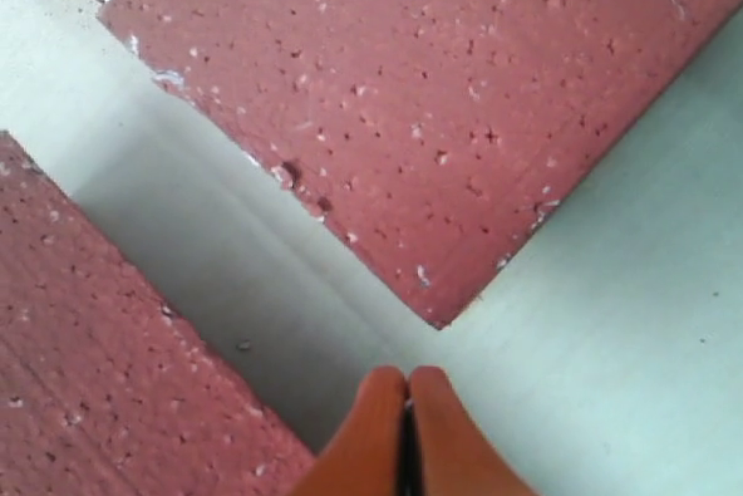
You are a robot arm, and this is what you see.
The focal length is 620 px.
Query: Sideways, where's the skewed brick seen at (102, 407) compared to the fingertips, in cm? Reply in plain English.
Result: Looks like 6.5 centimeters left.
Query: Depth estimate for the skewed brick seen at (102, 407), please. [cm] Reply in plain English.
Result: It's roughly 13.3 centimeters from the lens.
